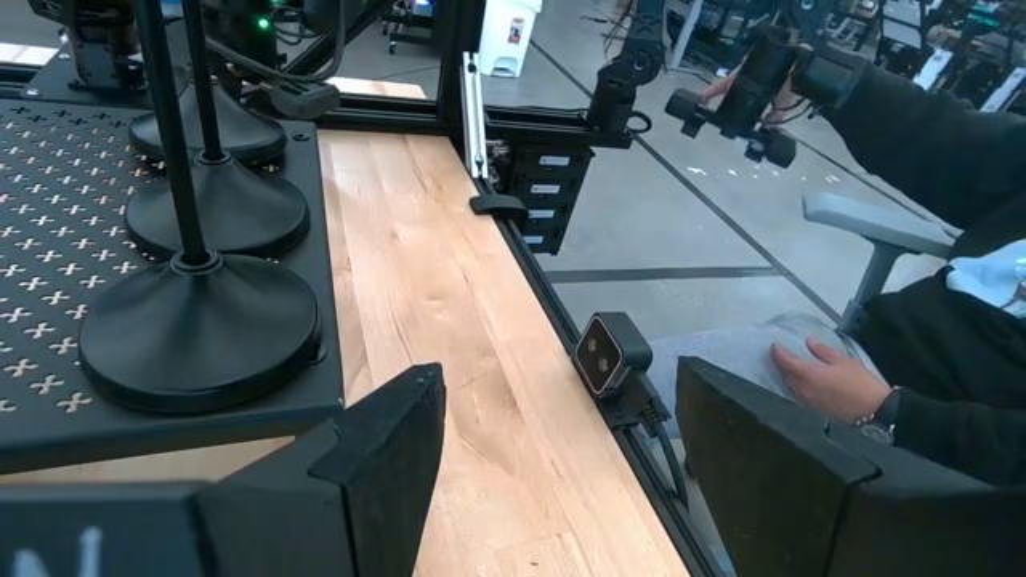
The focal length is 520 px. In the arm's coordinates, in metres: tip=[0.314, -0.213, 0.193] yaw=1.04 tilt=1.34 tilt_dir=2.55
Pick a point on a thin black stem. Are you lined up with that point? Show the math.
Thin black stem: pixel (201, 255)
Where the gripper would land if lowered vertically: below the image
Gap right in the image ≈ -0.103 m
Gap up in the image ≈ 0.055 m
Image right, in the arm's axes = (cos(yaw), sin(yaw)) = (cos(1.04), sin(1.04)) = (0.506, 0.862)
Image up, in the arm's axes = (-sin(yaw), cos(yaw)) = (-0.862, 0.506)
Move = gap right * image right + gap up * image up = -0.103 * (0.506, 0.862) + 0.055 * (-0.862, 0.506) = (-0.100, -0.061) m
Goal = tip + move = (0.314, -0.213) + (-0.100, -0.061) = (0.214, -0.274) m
Distance to move = sqrt((-0.100)^2 + (-0.061)^2) = 0.117 m
Lined up (within 0.02 m)? 0.117 >= 0.02, so no
